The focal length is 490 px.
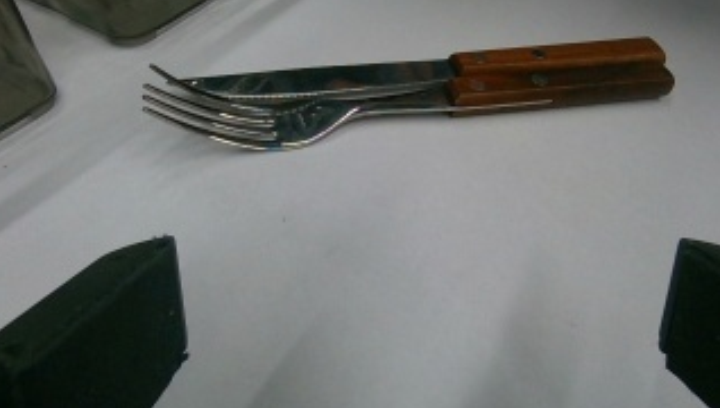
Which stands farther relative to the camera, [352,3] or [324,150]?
[352,3]

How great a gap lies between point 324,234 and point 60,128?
0.099 metres

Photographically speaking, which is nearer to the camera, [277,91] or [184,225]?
[184,225]

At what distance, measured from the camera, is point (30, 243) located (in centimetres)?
14.1

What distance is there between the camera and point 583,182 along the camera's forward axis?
6.80 inches

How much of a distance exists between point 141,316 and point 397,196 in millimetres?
101

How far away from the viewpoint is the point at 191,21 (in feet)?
0.702

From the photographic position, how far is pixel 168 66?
19.4 centimetres

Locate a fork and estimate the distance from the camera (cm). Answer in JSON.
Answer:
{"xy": [238, 121], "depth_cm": 17.3}

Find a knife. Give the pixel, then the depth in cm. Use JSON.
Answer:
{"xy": [352, 73], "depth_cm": 19.0}

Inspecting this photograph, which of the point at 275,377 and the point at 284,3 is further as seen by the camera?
the point at 284,3

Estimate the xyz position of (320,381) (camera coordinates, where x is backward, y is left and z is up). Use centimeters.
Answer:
(-12.2, 1.0, -4.5)

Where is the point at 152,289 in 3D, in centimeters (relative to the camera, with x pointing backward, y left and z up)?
(-7.6, 3.2, -1.3)

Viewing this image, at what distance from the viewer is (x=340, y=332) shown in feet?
0.430

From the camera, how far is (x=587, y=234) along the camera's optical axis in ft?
0.518

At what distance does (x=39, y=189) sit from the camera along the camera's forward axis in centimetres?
15.3

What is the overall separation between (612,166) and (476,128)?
0.052m

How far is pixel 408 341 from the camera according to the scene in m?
0.131

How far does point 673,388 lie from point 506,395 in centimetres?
4.7
